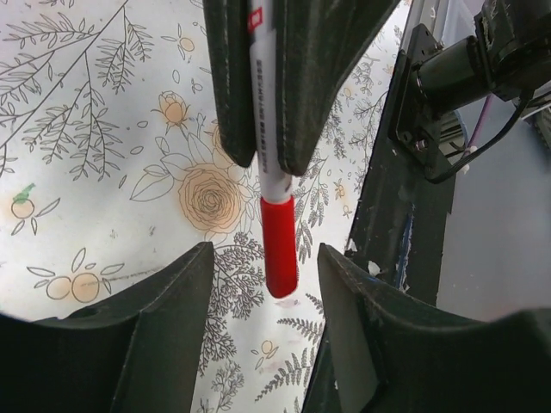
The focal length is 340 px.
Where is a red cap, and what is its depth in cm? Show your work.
Location: (278, 215)
Edges: (264, 248), (294, 247)
Apparent size = √((294 - 264)² + (248 - 247)²) = 30 px
Physical size ≈ 1.0 cm
Distance from the camera = focal length × physical size / apparent size = 340 × 1.0 / 30 = 11.3 cm
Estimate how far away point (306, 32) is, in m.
0.070
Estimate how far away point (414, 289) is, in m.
0.290
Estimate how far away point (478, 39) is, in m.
0.318
